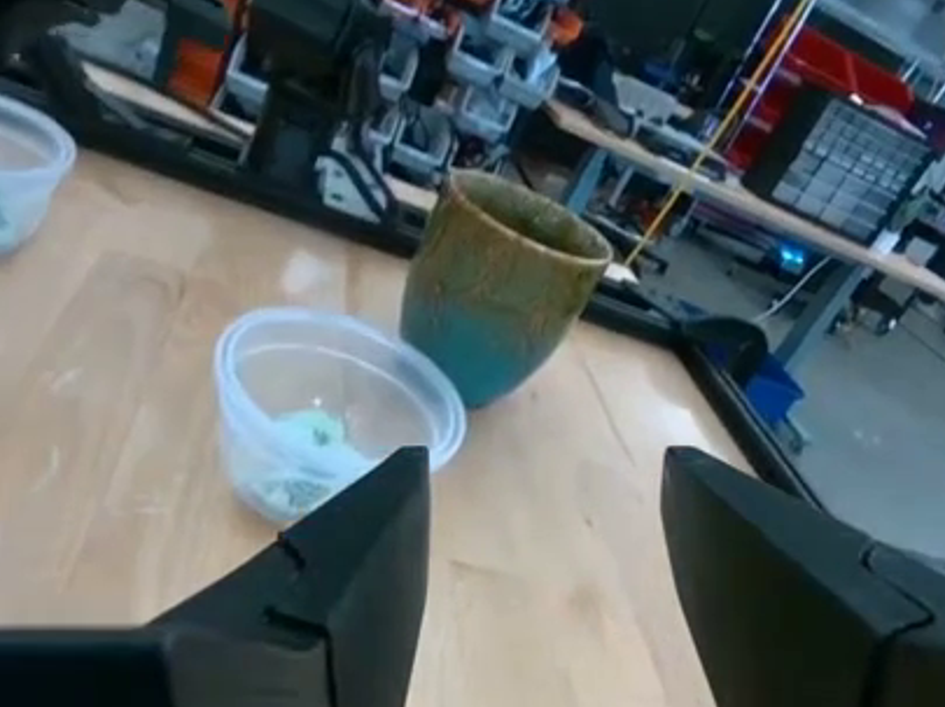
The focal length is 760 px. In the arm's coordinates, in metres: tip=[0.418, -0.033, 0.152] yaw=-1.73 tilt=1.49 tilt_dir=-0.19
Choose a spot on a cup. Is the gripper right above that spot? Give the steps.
Cup: at (509, 262)
Spot straight below the gripper: below the picture
Gap right in the picture ≈ 0.030 m
Gap up in the picture ≈ 0.263 m
Picture right, in the arm's axes = (cos(yaw), sin(yaw)) = (cos(-1.73), sin(-1.73)) = (-0.159, -0.987)
Picture up, in the arm's axes = (-sin(yaw), cos(yaw)) = (0.987, -0.159)
Move = gap right × picture right + gap up × picture up = 0.030 × (-0.159, -0.987) + 0.263 × (0.987, -0.159) = (0.255, -0.071) m
Target = tip + move = (0.418, -0.033) + (0.255, -0.071) = (0.673, -0.104) m
Length of the move = √(0.255² + (-0.071)²) = 0.265 m
Lined up (within 0.02 m)? 0.265 ≥ 0.02, so no
